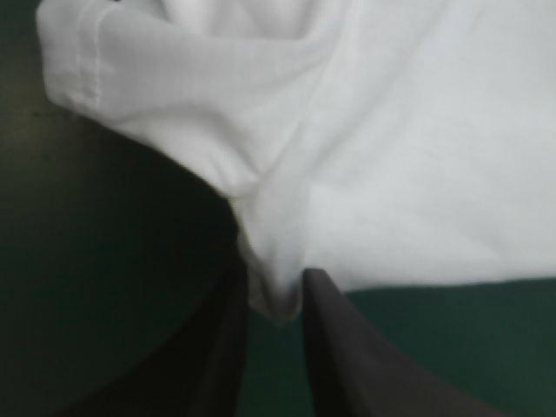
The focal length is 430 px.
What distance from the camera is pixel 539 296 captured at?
0.166 m

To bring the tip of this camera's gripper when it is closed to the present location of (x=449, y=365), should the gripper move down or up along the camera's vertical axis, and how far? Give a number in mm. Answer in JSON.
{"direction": "down", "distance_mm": 39}

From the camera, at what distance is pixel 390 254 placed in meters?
0.139

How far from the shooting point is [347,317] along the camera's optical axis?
90mm

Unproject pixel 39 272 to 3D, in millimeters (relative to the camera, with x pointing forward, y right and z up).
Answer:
(141, -76, -28)

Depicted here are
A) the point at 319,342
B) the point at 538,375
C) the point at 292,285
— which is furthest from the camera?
the point at 538,375

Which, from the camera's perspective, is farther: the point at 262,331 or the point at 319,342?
the point at 262,331

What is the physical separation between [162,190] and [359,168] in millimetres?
63

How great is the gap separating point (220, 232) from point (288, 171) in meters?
0.035

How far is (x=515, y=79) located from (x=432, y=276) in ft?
0.232

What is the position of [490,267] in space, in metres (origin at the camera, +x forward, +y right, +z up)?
(0.151, 0.075, -0.028)

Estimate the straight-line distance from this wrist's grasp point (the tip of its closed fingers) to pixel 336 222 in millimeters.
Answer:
30

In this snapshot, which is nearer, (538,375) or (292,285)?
(292,285)

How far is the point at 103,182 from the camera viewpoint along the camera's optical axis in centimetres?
13.5

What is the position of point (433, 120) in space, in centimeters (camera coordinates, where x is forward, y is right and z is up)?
(14.1, 5.2, 2.2)

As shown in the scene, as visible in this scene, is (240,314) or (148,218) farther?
(148,218)

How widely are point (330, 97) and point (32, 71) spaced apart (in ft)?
0.282

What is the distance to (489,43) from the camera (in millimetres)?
138

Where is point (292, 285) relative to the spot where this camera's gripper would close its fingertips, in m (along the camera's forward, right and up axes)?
(0.007, 0.004, 0.002)

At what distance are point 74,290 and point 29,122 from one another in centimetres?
5.6

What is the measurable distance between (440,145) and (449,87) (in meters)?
0.019

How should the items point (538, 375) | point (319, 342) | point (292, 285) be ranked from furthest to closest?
1. point (538, 375)
2. point (292, 285)
3. point (319, 342)

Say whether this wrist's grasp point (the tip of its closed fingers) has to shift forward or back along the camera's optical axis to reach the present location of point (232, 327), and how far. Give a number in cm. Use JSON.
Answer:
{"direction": "back", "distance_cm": 3.1}

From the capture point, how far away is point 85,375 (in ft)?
0.501

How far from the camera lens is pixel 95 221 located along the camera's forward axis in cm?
13.8

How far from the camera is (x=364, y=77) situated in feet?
0.421

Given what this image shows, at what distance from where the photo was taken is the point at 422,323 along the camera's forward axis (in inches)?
6.44
